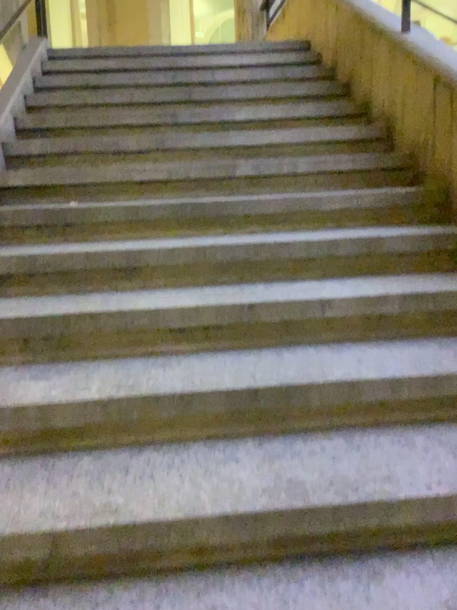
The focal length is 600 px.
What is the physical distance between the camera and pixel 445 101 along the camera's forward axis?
2.49 metres

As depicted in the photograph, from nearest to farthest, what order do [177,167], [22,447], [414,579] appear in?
[414,579], [22,447], [177,167]

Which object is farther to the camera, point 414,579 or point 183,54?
point 183,54

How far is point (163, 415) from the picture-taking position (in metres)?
1.63

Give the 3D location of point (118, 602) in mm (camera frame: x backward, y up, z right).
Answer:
(-1204, -585, -218)

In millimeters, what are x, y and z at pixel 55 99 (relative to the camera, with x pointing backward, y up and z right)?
(-3429, 1202, -1010)

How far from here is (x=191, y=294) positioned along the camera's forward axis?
198 cm

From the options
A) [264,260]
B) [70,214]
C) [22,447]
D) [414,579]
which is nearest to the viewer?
[414,579]

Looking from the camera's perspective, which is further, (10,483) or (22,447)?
(22,447)

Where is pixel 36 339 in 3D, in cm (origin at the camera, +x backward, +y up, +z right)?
(-185, -11, -60)

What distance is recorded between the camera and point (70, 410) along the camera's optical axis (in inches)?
63.0

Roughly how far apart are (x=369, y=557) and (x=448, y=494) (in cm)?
22

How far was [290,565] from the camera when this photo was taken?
1.31 m

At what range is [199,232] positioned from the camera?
7.92ft

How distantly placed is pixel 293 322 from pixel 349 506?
741mm

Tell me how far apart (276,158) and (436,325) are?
1.25 m

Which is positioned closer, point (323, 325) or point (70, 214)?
point (323, 325)

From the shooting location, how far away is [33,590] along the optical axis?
1261 millimetres

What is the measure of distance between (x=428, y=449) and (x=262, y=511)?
0.45 metres

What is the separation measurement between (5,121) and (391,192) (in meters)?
1.88

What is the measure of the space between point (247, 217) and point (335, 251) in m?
0.48

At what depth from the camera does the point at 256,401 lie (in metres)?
1.62

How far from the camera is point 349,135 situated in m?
3.03
